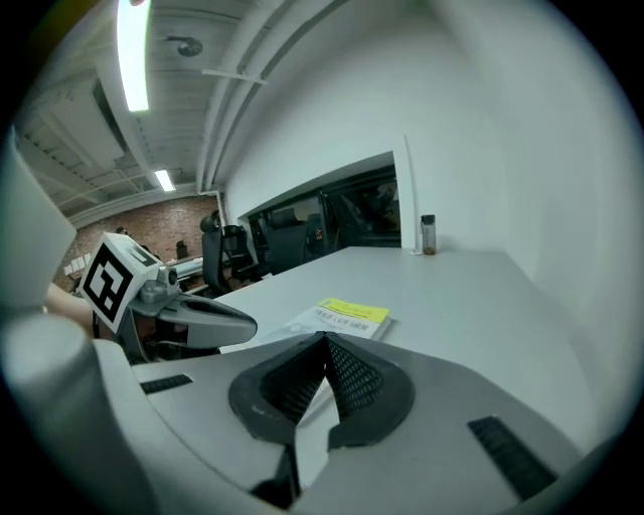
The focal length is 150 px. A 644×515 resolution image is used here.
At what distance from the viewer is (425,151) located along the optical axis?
0.65 meters

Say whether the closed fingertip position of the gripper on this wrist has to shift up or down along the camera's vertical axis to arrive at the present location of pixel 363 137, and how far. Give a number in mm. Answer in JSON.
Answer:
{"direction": "up", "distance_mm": 874}

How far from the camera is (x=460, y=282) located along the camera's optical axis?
0.37 m

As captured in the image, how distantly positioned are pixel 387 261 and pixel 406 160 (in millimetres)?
609

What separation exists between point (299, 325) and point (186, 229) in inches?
180.73

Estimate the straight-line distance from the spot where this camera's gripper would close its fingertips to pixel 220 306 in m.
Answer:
0.14

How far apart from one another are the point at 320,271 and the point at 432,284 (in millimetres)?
466

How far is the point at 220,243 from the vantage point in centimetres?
101.4

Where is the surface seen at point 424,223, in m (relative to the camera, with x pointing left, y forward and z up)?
(-0.488, 0.668, 0.169)

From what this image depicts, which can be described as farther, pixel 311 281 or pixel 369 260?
pixel 369 260

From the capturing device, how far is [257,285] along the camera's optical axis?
649 millimetres

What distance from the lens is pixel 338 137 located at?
0.98m

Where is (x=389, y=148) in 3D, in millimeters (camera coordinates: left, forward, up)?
(-395, 775, 675)

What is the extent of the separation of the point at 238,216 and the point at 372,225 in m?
2.84

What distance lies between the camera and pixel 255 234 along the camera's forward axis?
325.2cm

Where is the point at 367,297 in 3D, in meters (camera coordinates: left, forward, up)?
(-0.120, 0.416, -0.112)

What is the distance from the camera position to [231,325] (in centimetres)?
13.6

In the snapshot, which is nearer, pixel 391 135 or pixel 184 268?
pixel 391 135

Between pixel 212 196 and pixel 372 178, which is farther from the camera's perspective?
pixel 212 196

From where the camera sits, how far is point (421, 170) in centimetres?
70.6

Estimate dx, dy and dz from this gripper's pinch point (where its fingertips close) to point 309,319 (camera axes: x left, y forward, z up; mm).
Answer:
(31, 234, -91)

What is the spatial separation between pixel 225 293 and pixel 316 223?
1.25 m

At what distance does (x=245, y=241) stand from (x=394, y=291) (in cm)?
240.9

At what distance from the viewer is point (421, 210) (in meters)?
0.78

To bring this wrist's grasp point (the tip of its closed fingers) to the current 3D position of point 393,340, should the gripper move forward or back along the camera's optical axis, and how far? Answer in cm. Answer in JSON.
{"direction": "forward", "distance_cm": 14.0}

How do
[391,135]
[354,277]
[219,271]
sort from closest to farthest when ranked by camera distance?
[354,277], [391,135], [219,271]

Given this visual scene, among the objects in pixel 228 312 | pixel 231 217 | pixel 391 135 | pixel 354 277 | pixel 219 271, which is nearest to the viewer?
pixel 228 312
